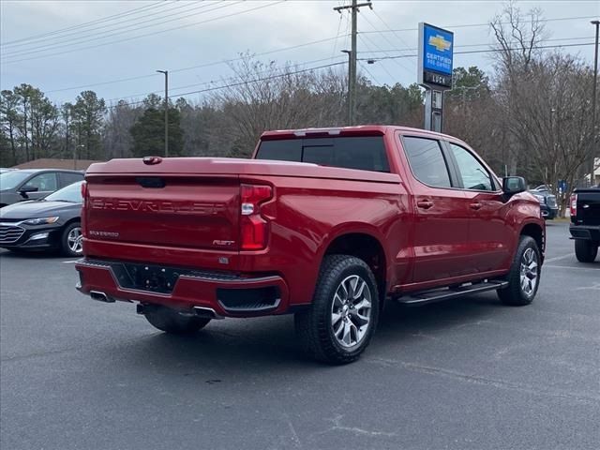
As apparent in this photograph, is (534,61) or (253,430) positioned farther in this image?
(534,61)

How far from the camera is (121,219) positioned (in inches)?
222

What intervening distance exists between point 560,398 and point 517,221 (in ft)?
11.4

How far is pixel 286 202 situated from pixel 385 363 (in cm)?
173

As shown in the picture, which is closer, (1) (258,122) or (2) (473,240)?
(2) (473,240)

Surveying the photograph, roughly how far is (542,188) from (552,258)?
2095 centimetres

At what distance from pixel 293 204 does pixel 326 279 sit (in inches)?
28.2

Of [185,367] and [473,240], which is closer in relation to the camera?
[185,367]

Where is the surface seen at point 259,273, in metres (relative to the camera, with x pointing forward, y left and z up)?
(5.06, 0.29, -0.34)

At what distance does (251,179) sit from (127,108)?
7041cm

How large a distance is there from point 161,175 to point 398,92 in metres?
55.4

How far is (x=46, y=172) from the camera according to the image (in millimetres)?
16047

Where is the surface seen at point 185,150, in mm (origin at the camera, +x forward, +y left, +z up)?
(54250, 8774, 5694)

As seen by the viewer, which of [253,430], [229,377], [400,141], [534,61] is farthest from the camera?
[534,61]

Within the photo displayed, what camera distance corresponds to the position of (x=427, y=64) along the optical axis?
18219 millimetres

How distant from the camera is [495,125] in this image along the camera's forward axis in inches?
1558

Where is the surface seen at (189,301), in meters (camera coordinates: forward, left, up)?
(5.13, 0.80, -0.55)

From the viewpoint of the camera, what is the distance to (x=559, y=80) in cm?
3006

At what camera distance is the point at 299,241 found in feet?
17.2

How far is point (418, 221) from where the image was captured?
255 inches

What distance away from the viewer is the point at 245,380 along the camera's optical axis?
5426mm

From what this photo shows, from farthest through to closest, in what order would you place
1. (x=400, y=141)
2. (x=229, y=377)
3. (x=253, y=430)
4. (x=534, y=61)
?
(x=534, y=61), (x=400, y=141), (x=229, y=377), (x=253, y=430)

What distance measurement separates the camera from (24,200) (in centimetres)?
1557
